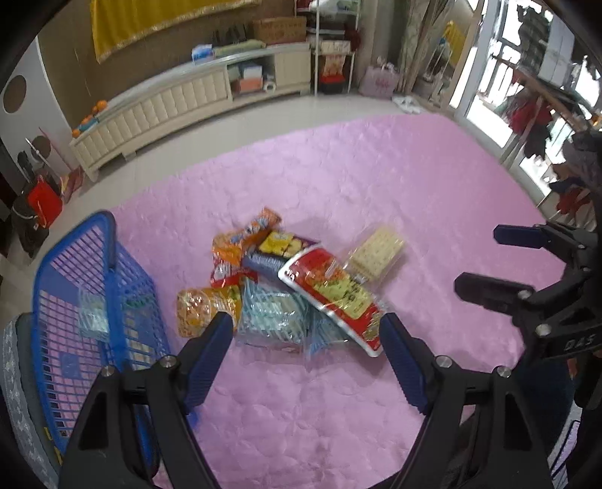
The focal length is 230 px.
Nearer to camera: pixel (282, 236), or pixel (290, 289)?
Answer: pixel (290, 289)
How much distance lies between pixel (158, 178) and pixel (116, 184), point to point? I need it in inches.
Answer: 15.0 in
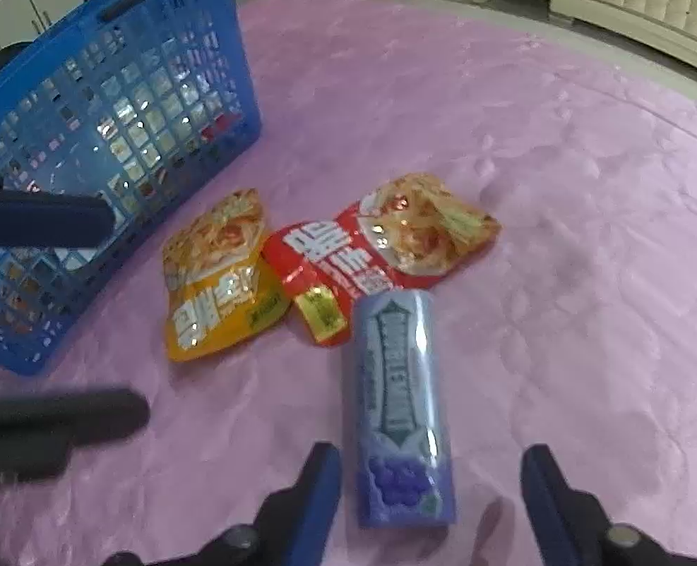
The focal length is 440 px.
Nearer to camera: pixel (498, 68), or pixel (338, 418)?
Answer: pixel (338, 418)
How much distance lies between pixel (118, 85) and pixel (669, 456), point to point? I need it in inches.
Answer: 10.8 in
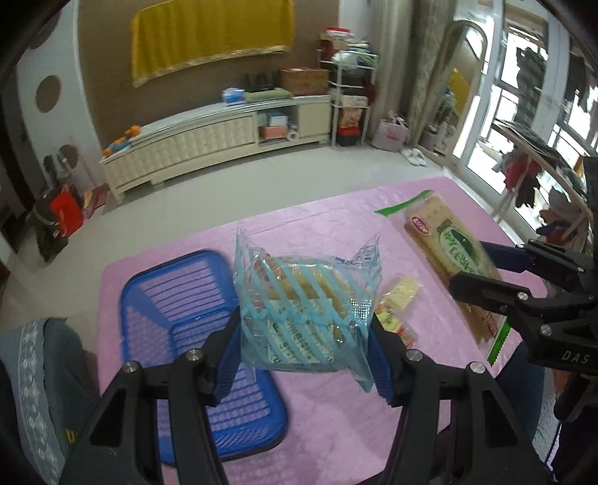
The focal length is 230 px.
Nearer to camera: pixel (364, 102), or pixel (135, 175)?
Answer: pixel (135, 175)
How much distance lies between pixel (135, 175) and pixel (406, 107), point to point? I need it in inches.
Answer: 90.3 in
